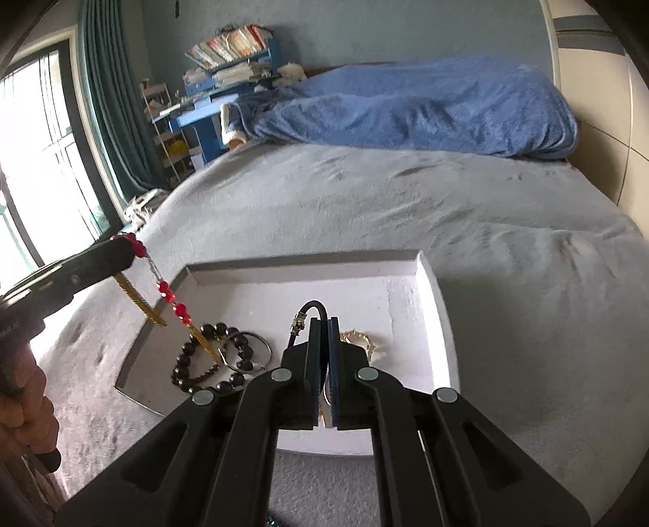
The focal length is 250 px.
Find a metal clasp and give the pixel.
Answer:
[297, 323]

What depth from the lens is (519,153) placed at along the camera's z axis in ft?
1.756

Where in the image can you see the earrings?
(170, 296)

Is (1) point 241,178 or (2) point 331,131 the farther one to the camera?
(2) point 331,131

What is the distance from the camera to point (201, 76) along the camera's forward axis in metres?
1.247

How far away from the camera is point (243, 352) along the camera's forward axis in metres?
0.211

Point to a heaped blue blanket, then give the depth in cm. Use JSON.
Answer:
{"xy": [426, 110], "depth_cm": 66.6}

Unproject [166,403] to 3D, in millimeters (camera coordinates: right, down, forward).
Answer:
(-151, 134, 182)

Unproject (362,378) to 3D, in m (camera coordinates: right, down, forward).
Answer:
(0.013, 0.037, 0.075)

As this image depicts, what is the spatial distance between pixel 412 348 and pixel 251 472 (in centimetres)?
18.6

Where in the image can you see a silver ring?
[248, 353]

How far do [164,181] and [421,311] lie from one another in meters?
2.190

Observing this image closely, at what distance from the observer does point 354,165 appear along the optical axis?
1.900 feet

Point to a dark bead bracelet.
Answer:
(191,365)

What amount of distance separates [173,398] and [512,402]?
30.3cm

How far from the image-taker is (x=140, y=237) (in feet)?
1.550

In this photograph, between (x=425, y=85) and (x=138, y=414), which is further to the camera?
(x=425, y=85)

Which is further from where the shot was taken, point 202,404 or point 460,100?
point 460,100

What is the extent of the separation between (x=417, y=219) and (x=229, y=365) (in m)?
0.320

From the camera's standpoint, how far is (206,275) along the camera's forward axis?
0.986ft

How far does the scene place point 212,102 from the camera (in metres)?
1.156

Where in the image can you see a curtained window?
(49, 142)

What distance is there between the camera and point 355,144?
0.785 metres
